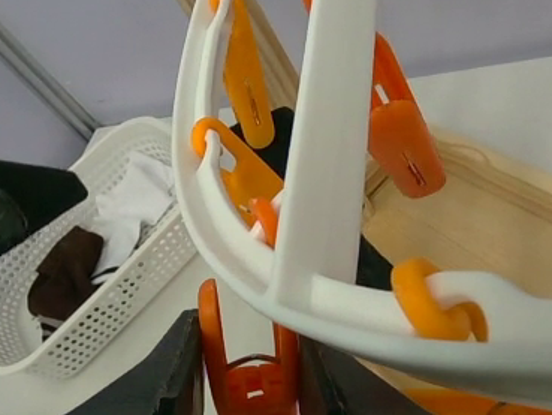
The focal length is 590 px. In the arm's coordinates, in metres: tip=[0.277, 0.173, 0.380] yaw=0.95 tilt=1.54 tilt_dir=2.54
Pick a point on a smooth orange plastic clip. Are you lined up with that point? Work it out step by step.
Smooth orange plastic clip: pixel (457, 322)
Spot straight below the gripper: (251, 327)
Gap right in the image ≈ 0.053 m
Gap up in the image ≈ -0.030 m
Image right, in the arm's axes = (cos(yaw), sin(yaw)) = (cos(0.95), sin(0.95)) = (0.582, 0.813)
Image up, in the arm's axes = (-sin(yaw), cos(yaw)) = (-0.813, 0.582)
Move = gap right * image right + gap up * image up = 0.053 * (0.582, 0.813) + (-0.030) * (-0.813, 0.582) = (0.055, 0.026) m
New position = tip + move = (0.277, 0.173) + (0.055, 0.026) = (0.332, 0.199) m
Length of the move = sqrt(0.055^2 + 0.026^2) = 0.061 m
Lined up (within 0.02 m)? 0.061 >= 0.02, so no
